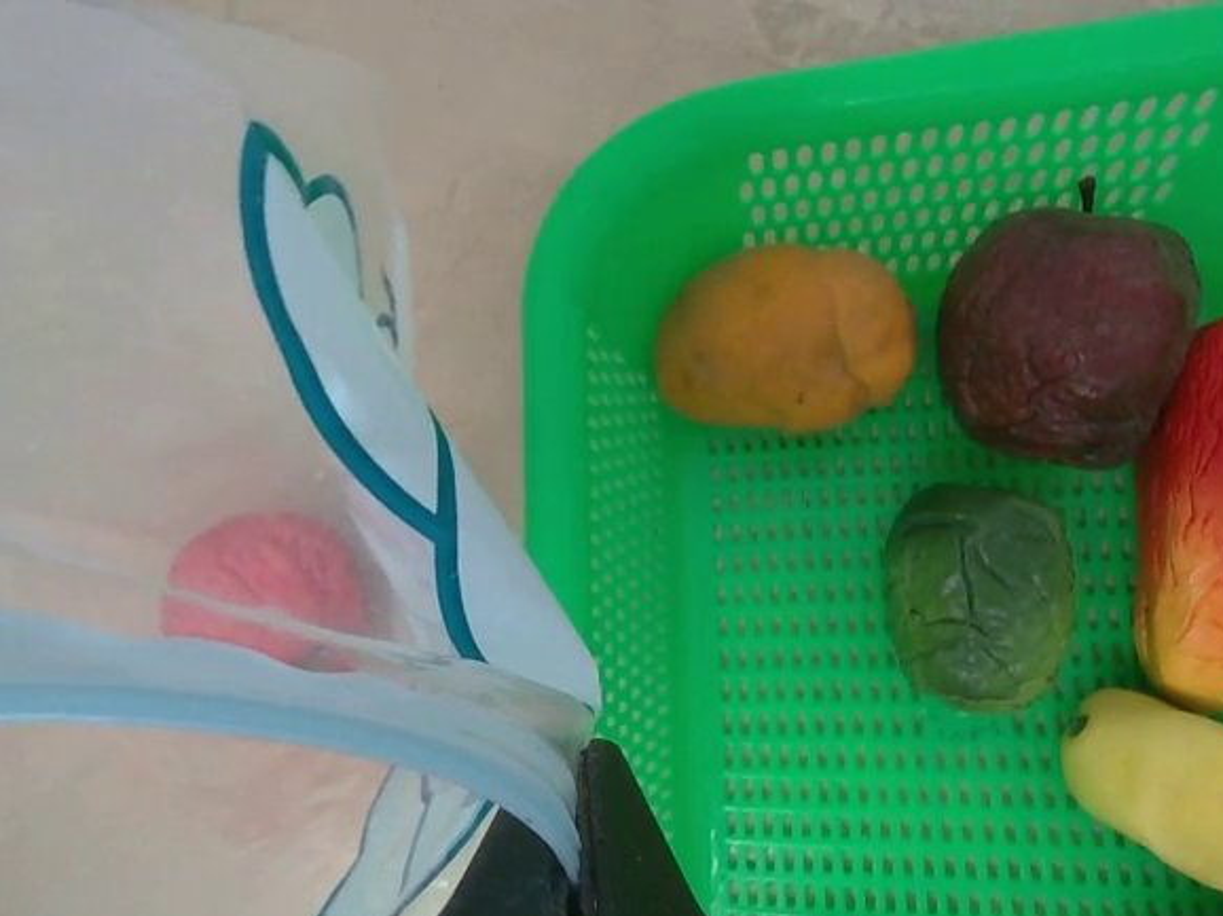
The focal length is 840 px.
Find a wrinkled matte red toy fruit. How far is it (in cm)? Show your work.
Position in the image: (1069, 307)
Opposite edges: (1001, 450), (1117, 217)
Span in the image = √((1117 - 1001)² + (450 - 217)²) = 260 px
Actual span ≈ 7.5 cm
Depth = focal length · actual span / span in the image = 840 · 7.5 / 260 = 24.2 cm
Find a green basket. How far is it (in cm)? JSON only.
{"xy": [872, 836], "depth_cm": 28.7}
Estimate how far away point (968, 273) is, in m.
0.261
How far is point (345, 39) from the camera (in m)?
0.404
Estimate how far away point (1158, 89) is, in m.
0.230
